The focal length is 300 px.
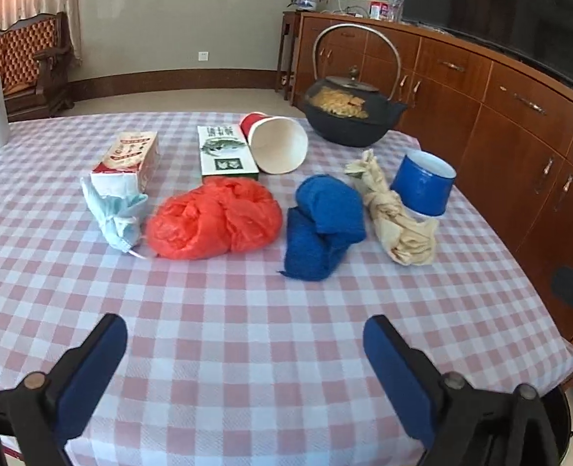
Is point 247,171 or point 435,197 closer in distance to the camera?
point 247,171

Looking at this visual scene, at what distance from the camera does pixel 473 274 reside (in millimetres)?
263

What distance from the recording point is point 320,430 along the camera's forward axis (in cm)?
14.0

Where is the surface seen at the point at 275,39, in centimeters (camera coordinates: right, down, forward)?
(-4.2, -170.9, 227.4)

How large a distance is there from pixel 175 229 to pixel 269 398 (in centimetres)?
12.6

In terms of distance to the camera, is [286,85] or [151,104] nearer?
[151,104]

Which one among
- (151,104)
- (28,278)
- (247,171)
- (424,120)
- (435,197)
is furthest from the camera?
(151,104)

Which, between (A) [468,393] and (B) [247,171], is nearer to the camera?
(A) [468,393]

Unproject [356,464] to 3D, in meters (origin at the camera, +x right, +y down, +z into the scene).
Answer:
(0.047, 0.134, 0.135)

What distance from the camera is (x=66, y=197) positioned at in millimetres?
259

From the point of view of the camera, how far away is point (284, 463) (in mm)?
127

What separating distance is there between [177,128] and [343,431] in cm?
44.8

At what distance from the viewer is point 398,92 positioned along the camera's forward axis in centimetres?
122.9

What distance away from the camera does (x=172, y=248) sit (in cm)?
20.0

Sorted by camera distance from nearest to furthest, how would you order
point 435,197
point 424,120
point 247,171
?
1. point 247,171
2. point 435,197
3. point 424,120

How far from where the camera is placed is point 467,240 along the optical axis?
307 mm

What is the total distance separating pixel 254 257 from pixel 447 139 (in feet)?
3.709

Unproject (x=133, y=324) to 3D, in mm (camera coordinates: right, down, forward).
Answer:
(-98, 60, 171)

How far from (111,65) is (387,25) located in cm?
208.3

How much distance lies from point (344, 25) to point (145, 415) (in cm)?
52.0

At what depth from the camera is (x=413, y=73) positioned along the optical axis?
112.1 centimetres

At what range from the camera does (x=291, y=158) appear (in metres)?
0.351

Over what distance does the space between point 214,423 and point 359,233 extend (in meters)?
0.167
